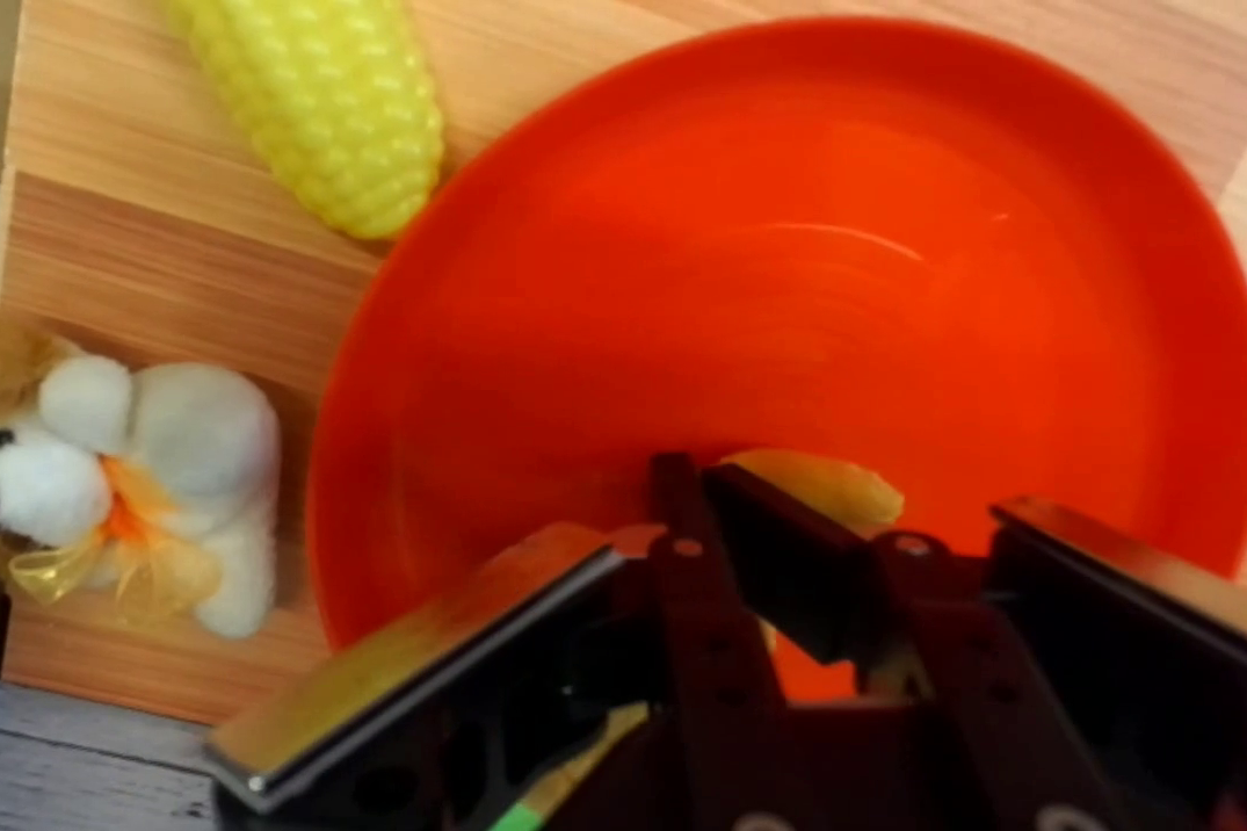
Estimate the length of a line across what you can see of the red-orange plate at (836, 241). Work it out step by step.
Real span ≈ 16.6 cm
Opposite edges: (343, 349), (1242, 279)
Span in the image = √((1242 − 343)² + (349 − 279)²) = 902 px
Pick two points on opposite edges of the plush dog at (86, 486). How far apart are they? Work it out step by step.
Real span ≈ 4.2 cm
Opposite edges: (56, 599), (119, 363)
Span in the image = √((119 − 56)² + (599 − 363)²) = 244 px
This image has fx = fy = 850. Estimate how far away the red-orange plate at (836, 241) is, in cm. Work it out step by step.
Distance from the camera = focal length × real span / span in the image = 850 × 16.6 / 902 = 15.6 cm
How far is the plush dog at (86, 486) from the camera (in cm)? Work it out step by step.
Distance from the camera = focal length × real span / span in the image = 850 × 4.2 / 244 = 14.6 cm
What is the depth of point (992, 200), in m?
0.17
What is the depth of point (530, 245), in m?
0.16
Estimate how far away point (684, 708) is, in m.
0.09
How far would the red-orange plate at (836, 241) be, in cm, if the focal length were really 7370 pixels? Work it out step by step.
Distance from the camera = focal length × real span / span in the image = 7370 × 16.6 / 902 = 135.6 cm
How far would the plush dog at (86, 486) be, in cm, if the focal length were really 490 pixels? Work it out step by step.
Distance from the camera = focal length × real span / span in the image = 490 × 4.2 / 244 = 8.4 cm
